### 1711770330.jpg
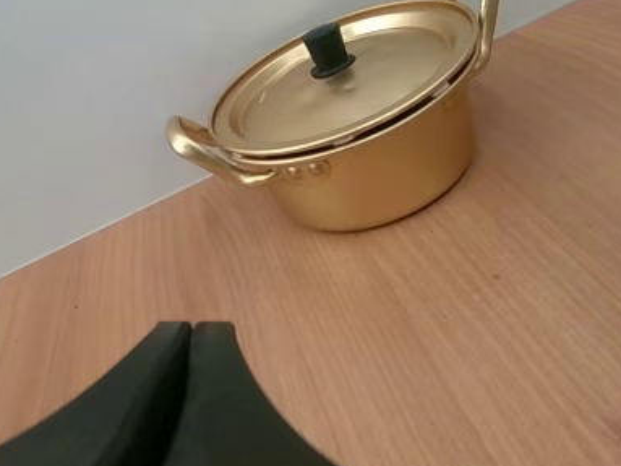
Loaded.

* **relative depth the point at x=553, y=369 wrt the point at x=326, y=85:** -10.2 cm.
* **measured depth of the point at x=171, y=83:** 45.6 cm.
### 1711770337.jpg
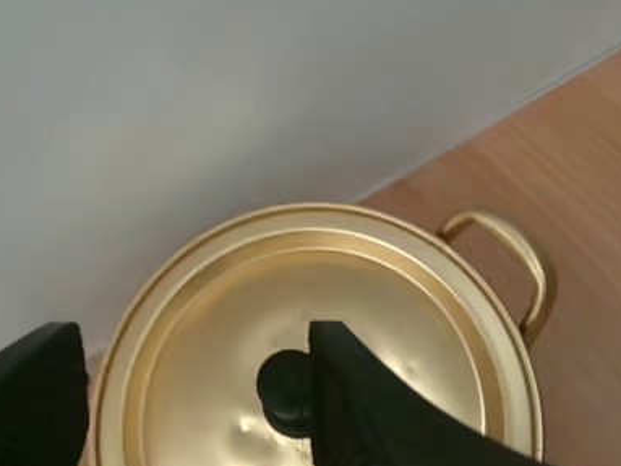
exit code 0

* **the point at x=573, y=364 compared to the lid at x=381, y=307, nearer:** The lid at x=381, y=307.
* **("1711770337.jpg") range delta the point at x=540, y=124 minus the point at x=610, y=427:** 7.5 cm.
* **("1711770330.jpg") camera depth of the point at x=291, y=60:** 40.9 cm.
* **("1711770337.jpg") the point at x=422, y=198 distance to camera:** 36.1 cm.
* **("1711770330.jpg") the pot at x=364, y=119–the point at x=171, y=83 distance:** 20.0 cm.
